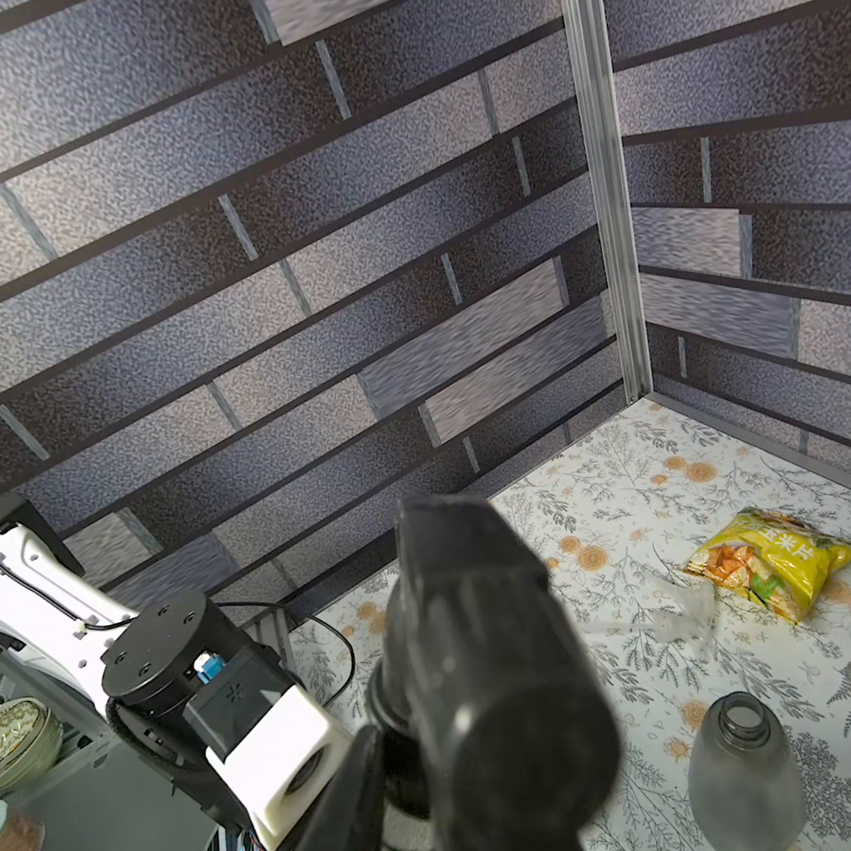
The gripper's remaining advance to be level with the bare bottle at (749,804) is 16.2 cm.
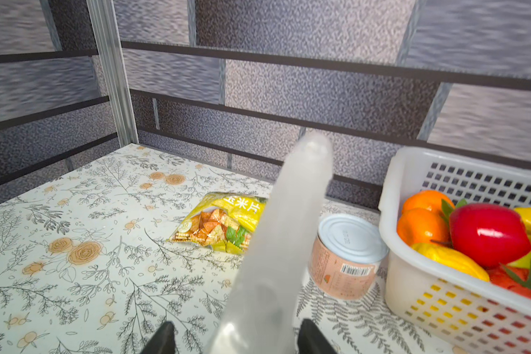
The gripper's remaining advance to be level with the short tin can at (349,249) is 14.5 cm.
